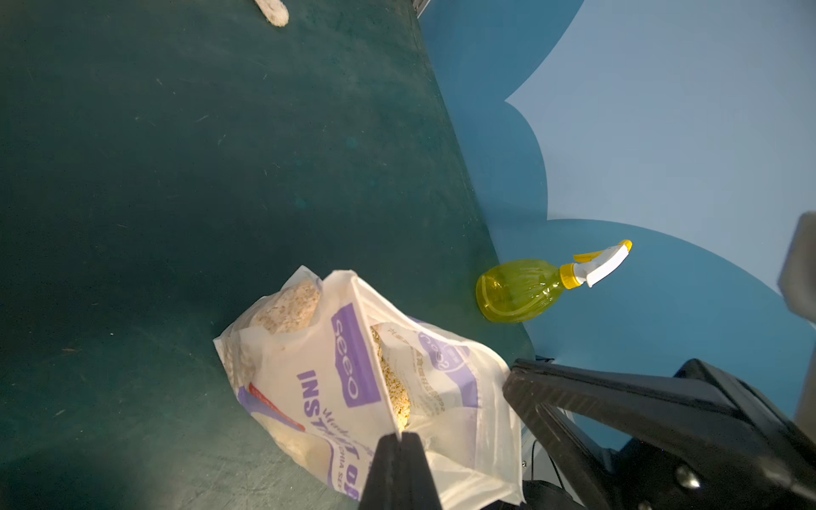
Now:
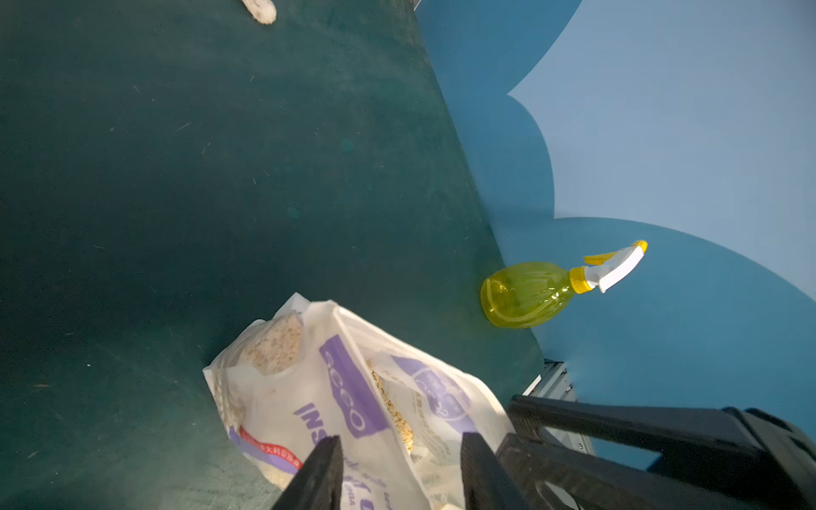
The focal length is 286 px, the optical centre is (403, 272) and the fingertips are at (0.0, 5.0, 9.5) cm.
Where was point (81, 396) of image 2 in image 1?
[104, 362]
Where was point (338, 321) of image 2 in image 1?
[354, 290]
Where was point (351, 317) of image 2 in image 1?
[365, 287]
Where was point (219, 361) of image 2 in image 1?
[229, 331]
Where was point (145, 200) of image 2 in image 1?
[165, 185]
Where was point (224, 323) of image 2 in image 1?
[234, 303]
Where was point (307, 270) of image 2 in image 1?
[312, 258]
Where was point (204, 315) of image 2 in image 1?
[217, 294]
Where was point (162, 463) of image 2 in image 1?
[176, 428]
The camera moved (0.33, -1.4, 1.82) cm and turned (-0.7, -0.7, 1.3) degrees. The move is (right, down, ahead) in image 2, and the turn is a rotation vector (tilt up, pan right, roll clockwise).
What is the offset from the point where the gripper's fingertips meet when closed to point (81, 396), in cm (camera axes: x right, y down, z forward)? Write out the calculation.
In image 1: (104, 362)
Lens distortion: small
Without the rotation = (104, 362) rotated by (0.7, 0.7, -1.3) degrees = (114, 364)
Shift in x = 114 − 81 = 33 px
Pixels from centre = 114 − 403 = -289 px
Depth = (focal length × move right − pixels from centre × move ahead) / shift = (286 × 0.33 − (-289) × 1.82) / 33 = (94.38 − (-525.98)) / 33 = 620.36 / 33 = 18.8 cm
Right of the camera ≈ -21.3 cm
Down from the camera ≈ 7.6 cm
From the fingertips = (right, down, depth) − fingertips = (-21.3, 7.6, 18.8) − (0.0, 5.0, 9.5) = (-21.3, 2.6, 9.3) cm
Between the fingers? no
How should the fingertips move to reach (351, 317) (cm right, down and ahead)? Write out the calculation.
In image 1: (365, 287)
Lens distortion: small, but non-square pixels can throw off triangulation
Depth by eye ≈ 10.6 cm
Right of the camera ≈ -1.9 cm
Down from the camera ≈ 1.5 cm
From the fingertips = (right, down, depth) − fingertips = (-1.9, 1.5, 10.6) − (0.0, 5.0, 9.5) = (-1.9, -3.5, 1.1) cm
Between the fingers? no
